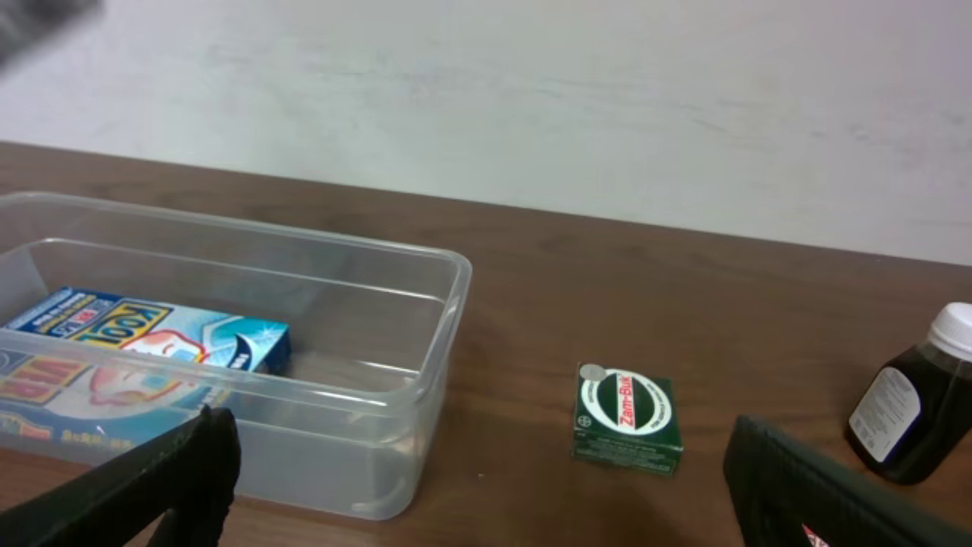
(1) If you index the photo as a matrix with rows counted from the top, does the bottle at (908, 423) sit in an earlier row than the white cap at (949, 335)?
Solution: no
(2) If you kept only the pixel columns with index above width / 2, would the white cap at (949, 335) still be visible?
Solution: yes
